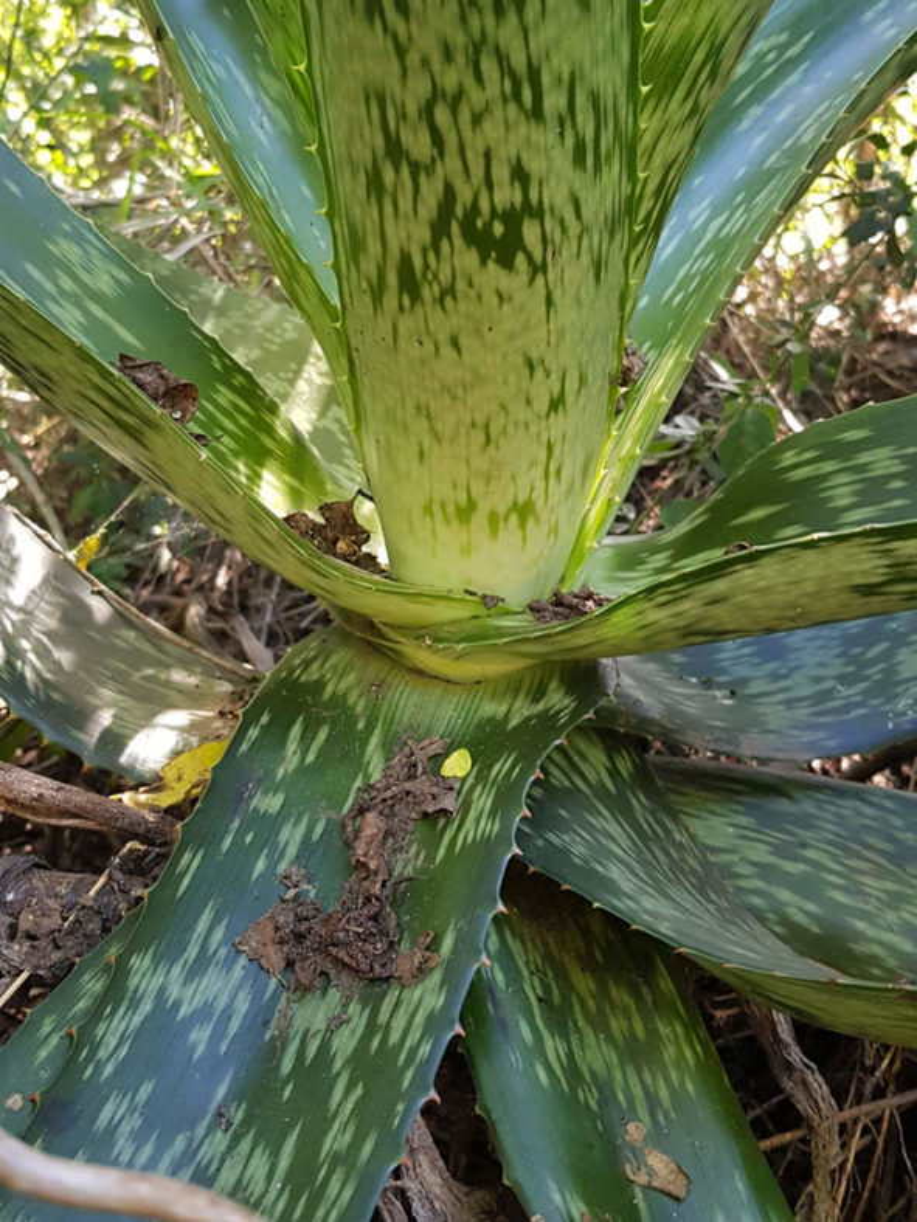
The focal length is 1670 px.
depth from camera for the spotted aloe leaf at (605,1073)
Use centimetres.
57.5 centimetres
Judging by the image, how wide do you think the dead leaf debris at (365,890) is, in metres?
0.057 metres
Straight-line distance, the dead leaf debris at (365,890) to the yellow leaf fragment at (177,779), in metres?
0.145 metres
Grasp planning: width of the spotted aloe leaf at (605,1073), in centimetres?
8.2 centimetres
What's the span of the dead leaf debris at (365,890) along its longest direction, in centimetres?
9.5 centimetres
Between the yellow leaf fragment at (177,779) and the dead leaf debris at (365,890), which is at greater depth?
the yellow leaf fragment
